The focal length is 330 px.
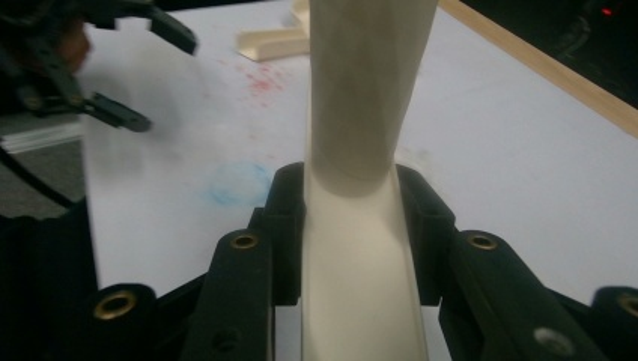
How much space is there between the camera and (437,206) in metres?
0.082

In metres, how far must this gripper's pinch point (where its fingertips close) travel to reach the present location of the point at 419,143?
0.211

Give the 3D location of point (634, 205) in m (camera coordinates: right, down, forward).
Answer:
(0.271, 0.022, 0.279)

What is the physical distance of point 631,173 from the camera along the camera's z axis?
303 mm

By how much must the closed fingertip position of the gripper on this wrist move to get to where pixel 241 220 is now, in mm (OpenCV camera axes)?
(-64, 22, 123)

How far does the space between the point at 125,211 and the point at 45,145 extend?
1155 millimetres

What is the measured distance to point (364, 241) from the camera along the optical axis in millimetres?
83

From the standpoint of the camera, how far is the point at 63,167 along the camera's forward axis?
103.9 centimetres

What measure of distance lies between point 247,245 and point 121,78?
1.088 ft

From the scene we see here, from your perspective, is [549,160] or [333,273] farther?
[549,160]

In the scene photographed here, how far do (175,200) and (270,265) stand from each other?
0.201m

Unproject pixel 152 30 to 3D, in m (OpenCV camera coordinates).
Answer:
(-0.132, -0.120, 0.260)

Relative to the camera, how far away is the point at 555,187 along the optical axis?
28.4 cm

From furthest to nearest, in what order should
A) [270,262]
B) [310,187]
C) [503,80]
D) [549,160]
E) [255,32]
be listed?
[503,80], [255,32], [549,160], [310,187], [270,262]

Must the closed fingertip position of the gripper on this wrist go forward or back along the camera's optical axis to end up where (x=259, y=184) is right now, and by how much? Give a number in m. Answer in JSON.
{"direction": "forward", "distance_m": 0.145}

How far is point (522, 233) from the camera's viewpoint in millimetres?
250

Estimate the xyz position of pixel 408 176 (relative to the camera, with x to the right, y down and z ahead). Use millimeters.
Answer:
(28, -1, 100)

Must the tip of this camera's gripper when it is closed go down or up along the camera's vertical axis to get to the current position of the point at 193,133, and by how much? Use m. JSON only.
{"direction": "up", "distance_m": 0.048}

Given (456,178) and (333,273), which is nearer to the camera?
(333,273)

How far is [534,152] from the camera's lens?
31.0cm

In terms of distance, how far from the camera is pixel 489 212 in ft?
0.853

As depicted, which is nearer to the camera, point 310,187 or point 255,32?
point 310,187

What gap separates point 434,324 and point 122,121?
24.8cm

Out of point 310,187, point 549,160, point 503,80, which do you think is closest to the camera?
point 310,187

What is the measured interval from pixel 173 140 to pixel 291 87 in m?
0.128

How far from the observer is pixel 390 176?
97 mm
